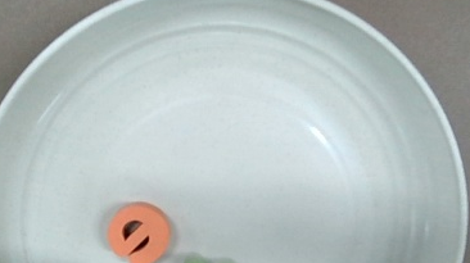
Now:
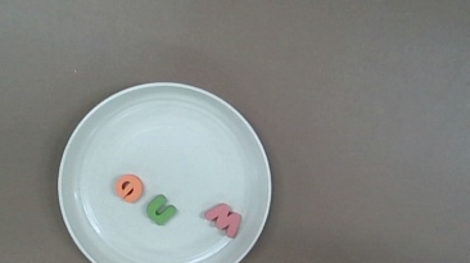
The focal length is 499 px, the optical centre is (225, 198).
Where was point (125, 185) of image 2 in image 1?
[131, 228]
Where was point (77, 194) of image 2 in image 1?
[21, 250]
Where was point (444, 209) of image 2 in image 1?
out of view
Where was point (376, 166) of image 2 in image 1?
out of view
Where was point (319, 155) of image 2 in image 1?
out of view
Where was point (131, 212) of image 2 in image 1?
out of view
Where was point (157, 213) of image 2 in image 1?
out of view
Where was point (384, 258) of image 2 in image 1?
out of view
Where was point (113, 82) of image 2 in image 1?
out of view
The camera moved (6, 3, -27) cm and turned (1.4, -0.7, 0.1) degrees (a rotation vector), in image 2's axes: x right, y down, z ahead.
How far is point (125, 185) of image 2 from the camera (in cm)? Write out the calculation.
Match in image 1: (131, 228)
Lens distortion: small
Corrected for the turn = (131, 228) rotated by (-1.4, 0.7, -0.1) degrees = (137, 240)
Shift in y = 240 − 185 = 55 px
Pixels from centre = 240 − 198 = 42 px
Depth = (focal length × move down − pixels from centre × move ahead) / shift = (499 × 3 − 42 × (-27)) / 55 = (1497 − (-1134)) / 55 = 2631 / 55 = 47.8 cm
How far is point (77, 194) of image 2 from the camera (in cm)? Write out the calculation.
Match in image 1: (21, 250)
Lens distortion: small
Corrected for the turn = (21, 250) rotated by (-1.4, 0.7, -0.1) degrees = (28, 262)
Shift in y = 262 − 194 = 68 px
Pixels from centre = 262 − 198 = 64 px
Depth = (focal length × move down − pixels from centre × move ahead) / shift = (499 × 3 − 64 × (-27)) / 68 = (1497 − (-1728)) / 68 = 3225 / 68 = 47.4 cm
